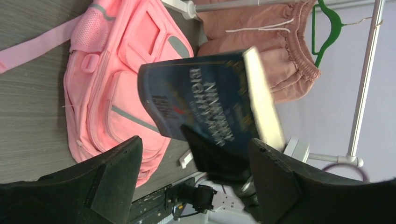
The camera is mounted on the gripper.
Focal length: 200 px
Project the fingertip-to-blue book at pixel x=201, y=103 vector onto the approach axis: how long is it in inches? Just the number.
3.4
